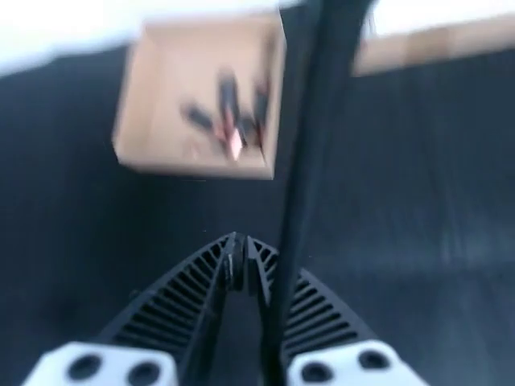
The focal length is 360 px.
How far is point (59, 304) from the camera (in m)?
0.382
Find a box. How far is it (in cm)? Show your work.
Position in the image: (194, 168)
Edge pixels: (193, 174), (205, 16)
Span in the image = √((205 − 193)² + (174 − 16)²) = 158 px
Real span ≈ 17.2 cm
Distance = focal length × real span ÷ span in the image = 360 × 17.2 ÷ 158 = 39.2 cm
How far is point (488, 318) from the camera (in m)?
0.290
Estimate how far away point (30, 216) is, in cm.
42.3
